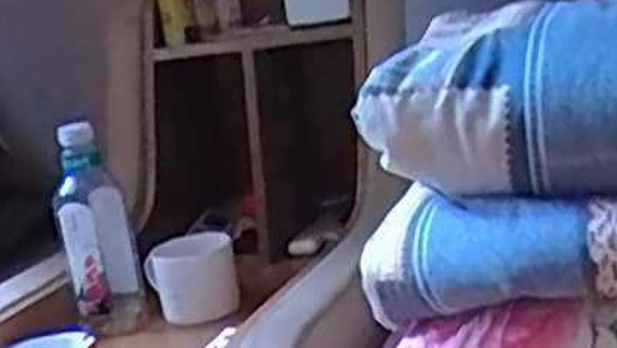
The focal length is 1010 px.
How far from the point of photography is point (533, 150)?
708mm

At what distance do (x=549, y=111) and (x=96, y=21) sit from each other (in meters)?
1.028

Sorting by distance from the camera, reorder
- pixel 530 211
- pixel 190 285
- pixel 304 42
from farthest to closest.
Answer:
pixel 304 42, pixel 190 285, pixel 530 211

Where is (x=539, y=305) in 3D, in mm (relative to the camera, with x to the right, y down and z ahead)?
(162, 92, 709)

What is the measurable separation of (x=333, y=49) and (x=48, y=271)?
1.471 ft

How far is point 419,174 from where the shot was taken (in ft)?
2.442

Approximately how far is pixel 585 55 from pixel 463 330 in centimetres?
22.1

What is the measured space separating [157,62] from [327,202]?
320 mm

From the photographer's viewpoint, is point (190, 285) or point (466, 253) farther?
point (190, 285)

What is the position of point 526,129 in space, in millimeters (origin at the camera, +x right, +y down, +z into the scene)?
(153, -31, 709)

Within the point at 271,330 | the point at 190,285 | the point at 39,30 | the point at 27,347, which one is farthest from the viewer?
the point at 39,30

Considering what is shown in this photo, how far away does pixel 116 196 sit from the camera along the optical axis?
125.0 cm

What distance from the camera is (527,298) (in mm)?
709

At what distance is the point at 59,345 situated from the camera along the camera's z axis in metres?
1.095

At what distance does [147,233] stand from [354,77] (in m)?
0.390

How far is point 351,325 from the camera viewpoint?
91.9 centimetres

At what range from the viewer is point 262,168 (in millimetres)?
1396

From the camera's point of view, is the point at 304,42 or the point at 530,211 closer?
the point at 530,211

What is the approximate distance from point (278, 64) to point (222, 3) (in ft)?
0.621

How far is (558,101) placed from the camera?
709 mm

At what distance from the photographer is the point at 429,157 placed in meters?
0.735

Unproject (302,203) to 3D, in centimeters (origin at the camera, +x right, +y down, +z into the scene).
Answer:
(-0.8, 4.0, 136.9)

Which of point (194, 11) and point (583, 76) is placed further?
point (194, 11)
